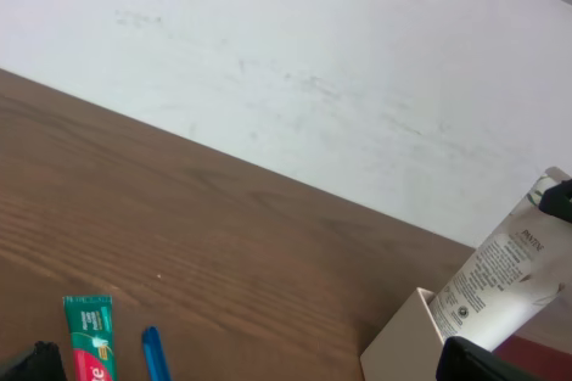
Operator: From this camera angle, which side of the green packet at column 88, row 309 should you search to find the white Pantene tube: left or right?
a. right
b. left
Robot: a. right
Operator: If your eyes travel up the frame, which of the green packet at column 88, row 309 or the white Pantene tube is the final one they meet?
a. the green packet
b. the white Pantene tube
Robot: b. the white Pantene tube
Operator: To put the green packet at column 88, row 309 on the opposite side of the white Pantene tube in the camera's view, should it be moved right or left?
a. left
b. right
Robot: b. right
